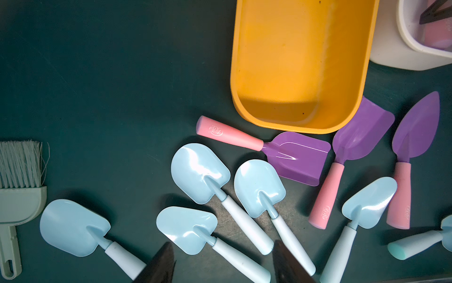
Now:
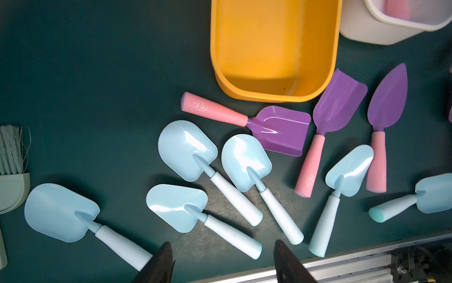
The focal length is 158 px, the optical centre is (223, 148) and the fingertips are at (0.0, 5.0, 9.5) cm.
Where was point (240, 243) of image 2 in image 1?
[249, 271]
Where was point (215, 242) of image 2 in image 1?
[222, 265]
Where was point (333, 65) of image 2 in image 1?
[360, 97]
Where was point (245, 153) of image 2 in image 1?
[259, 179]
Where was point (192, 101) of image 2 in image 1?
[208, 125]
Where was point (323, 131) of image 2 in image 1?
[343, 159]
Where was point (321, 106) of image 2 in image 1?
[342, 134]
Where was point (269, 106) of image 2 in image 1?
[286, 132]
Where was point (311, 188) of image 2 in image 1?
[327, 220]
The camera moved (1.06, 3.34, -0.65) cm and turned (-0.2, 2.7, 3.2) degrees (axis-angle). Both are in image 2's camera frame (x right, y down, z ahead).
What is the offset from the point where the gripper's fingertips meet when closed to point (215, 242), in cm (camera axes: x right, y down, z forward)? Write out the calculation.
In image 1: (222, 265)
Lens distortion: small
Without the rotation = (222, 265) rotated by (0.2, -2.7, -3.2) degrees = (221, 264)
Shift in y = 264 − 242 = 22 px
Pixels from centre = 264 − 148 = 116 px
Depth = (focal length × move down − pixels from centre × move ahead) ÷ shift = (158 × 3.34 − 116 × (-0.65)) ÷ 22 = (527.72 − (-75.4)) ÷ 22 = 603.12 ÷ 22 = 27.4 cm
Right of the camera ≈ -1.5 cm
Down from the camera ≈ 15.1 cm
Offset = (right, down, depth) − fingertips = (-1.5, 15.1, 27.4) − (0.0, 5.0, 9.5) = (-1.5, 10.1, 17.9) cm
Would closing now pinch that exact spot? no
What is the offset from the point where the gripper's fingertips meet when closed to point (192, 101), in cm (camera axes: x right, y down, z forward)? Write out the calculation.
In image 1: (208, 125)
Lens distortion: small
Without the rotation = (208, 125) rotated by (0.2, -2.7, -3.2) degrees = (199, 125)
Shift in y = 125 − 101 = 24 px
Pixels from centre = 125 − 148 = -23 px
Depth = (focal length × move down − pixels from centre × move ahead) ÷ shift = (158 × 3.34 − (-23) × (-0.65)) ÷ 24 = (527.72 − 14.95) ÷ 24 = 512.77 ÷ 24 = 21.4 cm
Right of the camera ≈ -4.3 cm
Down from the camera ≈ -6.0 cm
Offset = (right, down, depth) − fingertips = (-4.3, -6.0, 21.4) − (0.0, 5.0, 9.5) = (-4.3, -11.0, 11.9) cm
Would closing now pinch that exact spot? no
